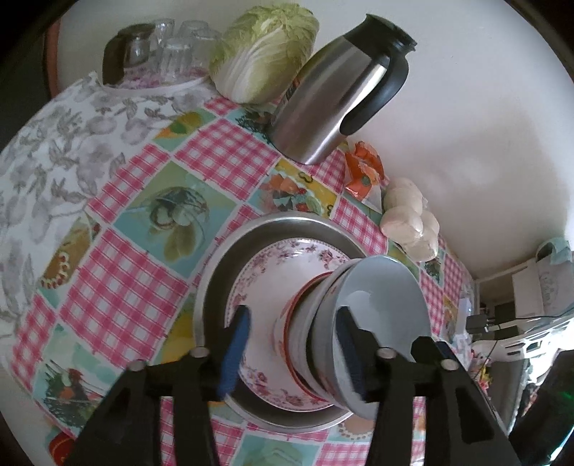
Is the gap between the camera and the spot at (396, 136) smaller than 10 in?
Nope
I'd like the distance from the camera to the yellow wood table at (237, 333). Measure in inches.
I can't see the yellow wood table here.
How far apart are the spot at (342, 76) and the floral plate at (265, 283) in real space, point to point, in inches?
approx 11 in
